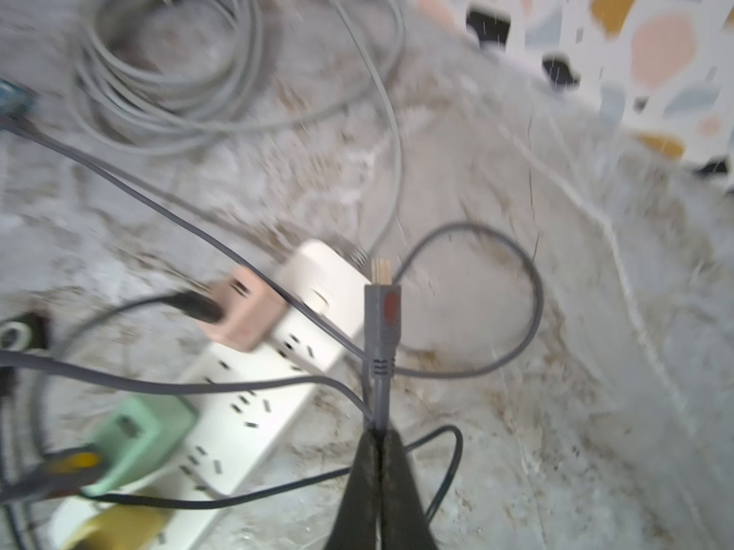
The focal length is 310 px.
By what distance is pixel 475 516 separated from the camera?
217mm

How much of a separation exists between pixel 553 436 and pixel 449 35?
1.347ft

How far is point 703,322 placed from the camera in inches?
10.50

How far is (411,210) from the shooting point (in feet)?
0.95

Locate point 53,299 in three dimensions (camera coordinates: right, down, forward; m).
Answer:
(-0.245, 0.018, 0.253)

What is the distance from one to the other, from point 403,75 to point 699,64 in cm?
28.6

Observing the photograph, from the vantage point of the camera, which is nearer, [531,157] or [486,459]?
[486,459]

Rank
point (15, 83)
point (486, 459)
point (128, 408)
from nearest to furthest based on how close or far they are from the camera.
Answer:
1. point (128, 408)
2. point (486, 459)
3. point (15, 83)

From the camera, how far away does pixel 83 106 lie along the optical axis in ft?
1.00

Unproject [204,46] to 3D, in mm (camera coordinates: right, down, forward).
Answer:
(-172, -226, 333)

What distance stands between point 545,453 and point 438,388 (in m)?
0.09

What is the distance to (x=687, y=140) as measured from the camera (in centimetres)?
32.8

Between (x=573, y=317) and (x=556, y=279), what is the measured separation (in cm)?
3.4

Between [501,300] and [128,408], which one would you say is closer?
[128,408]

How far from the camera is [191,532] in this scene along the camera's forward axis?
0.20 metres

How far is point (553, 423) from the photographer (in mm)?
237

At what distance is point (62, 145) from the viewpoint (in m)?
0.29
